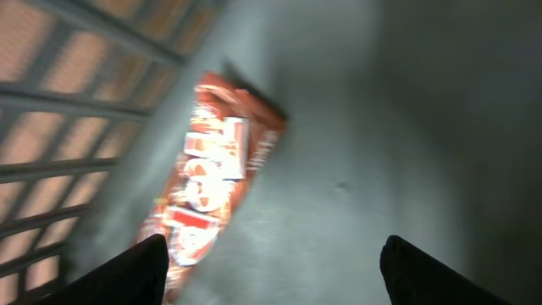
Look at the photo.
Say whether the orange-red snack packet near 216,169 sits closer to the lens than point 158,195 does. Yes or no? yes
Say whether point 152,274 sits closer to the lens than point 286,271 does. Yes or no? yes
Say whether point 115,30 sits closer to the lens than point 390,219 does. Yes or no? yes
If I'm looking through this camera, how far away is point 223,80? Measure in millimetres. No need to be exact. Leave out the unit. 160
